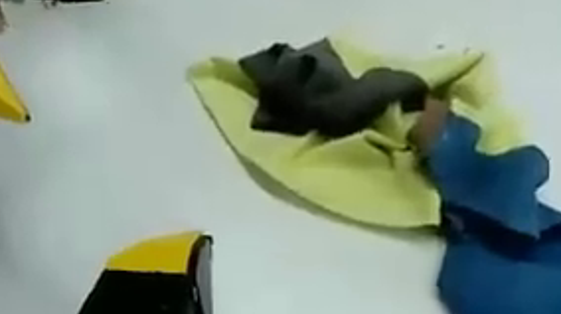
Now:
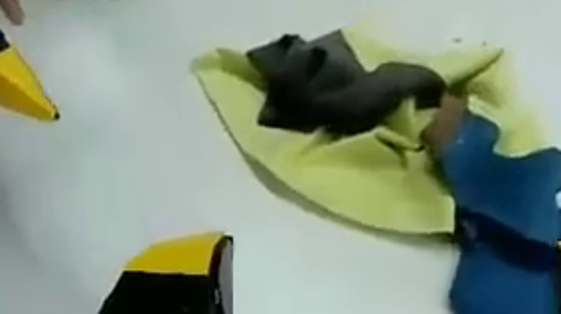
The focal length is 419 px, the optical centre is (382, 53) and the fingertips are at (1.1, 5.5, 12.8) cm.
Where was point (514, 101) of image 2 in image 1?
[495, 103]
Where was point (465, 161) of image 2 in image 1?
[450, 159]
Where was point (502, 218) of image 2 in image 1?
[487, 211]
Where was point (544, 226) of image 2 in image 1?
[522, 218]
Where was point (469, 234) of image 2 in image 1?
[456, 226]
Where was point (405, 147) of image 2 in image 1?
[393, 147]
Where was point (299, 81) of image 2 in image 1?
[290, 88]
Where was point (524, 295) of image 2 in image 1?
[508, 281]
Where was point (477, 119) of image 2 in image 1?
[460, 120]
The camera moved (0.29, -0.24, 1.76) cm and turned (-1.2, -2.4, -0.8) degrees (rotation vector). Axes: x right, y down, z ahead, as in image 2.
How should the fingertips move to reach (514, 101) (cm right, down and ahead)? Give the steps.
In image 1: (495, 103)
Lens distortion: small
Corrected for the turn = (495, 103) rotated by (1.2, 2.4, 0.8) degrees = (513, 96)
Parallax in y = 96 - 101 = -5 px, too small to triangulate
Depth by eye ≈ 30.0 cm
Right of the camera ≈ 9.8 cm
Down from the camera ≈ 3.6 cm
Offset = (right, down, depth) - fingertips = (9.8, 3.6, 30.0) - (1.1, 5.5, 12.8) = (8.7, -1.9, 17.2) cm
Between the fingers? no
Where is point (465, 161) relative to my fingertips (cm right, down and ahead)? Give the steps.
In image 1: (450, 159)
Lens distortion: too large to triangulate
Depth by eye ≈ 25.3 cm
Right of the camera ≈ 5.2 cm
Down from the camera ≈ 6.8 cm
Offset = (right, down, depth) - fingertips = (5.2, 6.8, 25.3) - (1.1, 5.5, 12.8) = (4.1, 1.3, 12.5) cm
Between the fingers? no
